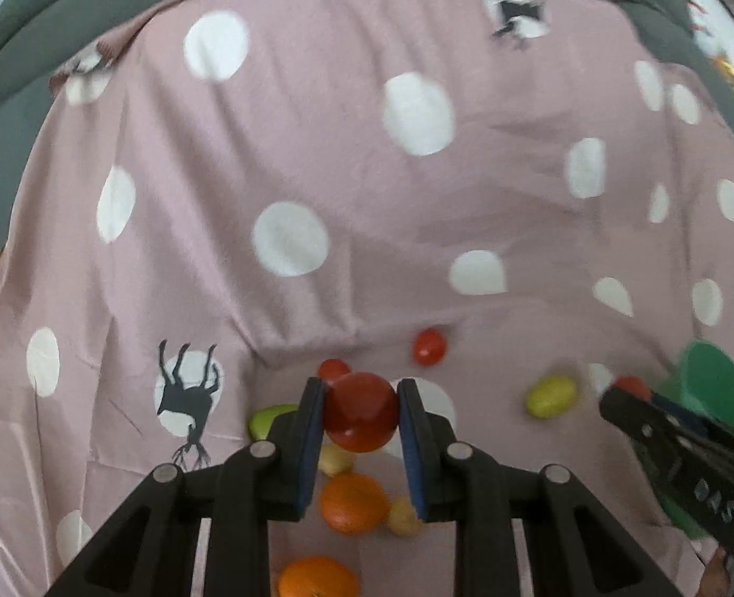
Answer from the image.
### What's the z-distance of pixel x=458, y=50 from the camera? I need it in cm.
21.9 cm.

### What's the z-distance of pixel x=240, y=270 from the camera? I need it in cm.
25.0 cm.

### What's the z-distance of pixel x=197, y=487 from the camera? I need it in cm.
6.6 cm.

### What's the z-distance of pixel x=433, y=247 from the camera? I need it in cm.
33.1 cm.

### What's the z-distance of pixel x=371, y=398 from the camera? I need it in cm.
11.2 cm.

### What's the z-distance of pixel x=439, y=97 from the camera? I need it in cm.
23.8 cm.

